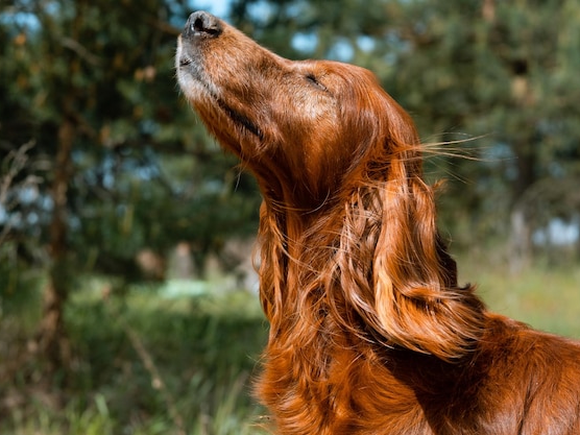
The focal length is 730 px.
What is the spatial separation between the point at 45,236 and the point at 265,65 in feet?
8.72

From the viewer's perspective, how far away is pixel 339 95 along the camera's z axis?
267cm

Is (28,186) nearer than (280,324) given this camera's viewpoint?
No

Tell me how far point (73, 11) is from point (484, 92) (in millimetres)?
8236

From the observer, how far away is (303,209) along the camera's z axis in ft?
9.00

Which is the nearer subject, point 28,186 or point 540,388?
point 540,388

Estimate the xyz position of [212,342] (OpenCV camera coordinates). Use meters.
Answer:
(-0.65, 1.04, 6.05)

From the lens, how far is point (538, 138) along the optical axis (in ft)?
43.2

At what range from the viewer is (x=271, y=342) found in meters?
2.75

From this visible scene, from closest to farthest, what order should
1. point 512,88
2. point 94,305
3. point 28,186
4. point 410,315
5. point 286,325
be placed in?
point 410,315
point 286,325
point 28,186
point 94,305
point 512,88

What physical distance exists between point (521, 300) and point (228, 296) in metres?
3.45

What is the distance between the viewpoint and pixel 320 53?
5732 millimetres

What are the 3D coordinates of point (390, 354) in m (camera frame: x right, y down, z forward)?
(0.34, 0.47, 2.47)

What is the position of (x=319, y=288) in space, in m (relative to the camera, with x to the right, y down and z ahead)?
(0.11, 0.26, 2.63)

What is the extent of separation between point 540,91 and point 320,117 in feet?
28.4

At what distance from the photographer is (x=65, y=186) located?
4.70 meters

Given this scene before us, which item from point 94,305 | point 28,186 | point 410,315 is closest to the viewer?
point 410,315

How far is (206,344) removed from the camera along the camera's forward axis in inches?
237

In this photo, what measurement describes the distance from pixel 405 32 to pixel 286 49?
869 centimetres

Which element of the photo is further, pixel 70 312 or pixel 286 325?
pixel 70 312

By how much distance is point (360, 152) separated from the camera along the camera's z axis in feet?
8.67

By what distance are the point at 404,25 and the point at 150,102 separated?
8.99 m

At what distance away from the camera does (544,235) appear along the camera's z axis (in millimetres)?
13715
